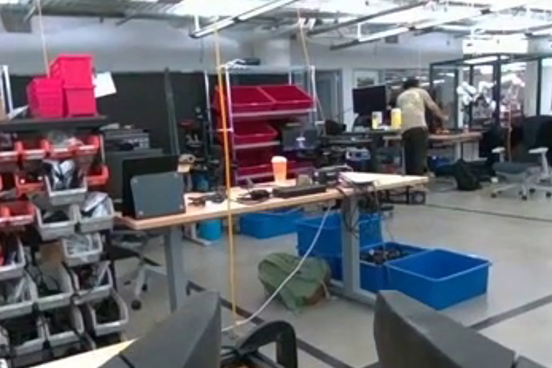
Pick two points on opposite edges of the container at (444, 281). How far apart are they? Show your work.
Actual size ≈ 59.1 cm
Edge pixels: (388, 279), (487, 279)
Size in pixels = 487 - 388 = 99 px
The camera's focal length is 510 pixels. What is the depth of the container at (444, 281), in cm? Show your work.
Depth = focal length × actual size / size in pixels = 510 × 59.1 / 99 = 304.5 cm
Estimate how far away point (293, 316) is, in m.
2.991
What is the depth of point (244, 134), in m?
4.734
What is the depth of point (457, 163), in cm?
579.0
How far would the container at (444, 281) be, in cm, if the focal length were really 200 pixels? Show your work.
Depth = focal length × actual size / size in pixels = 200 × 59.1 / 99 = 119.4 cm
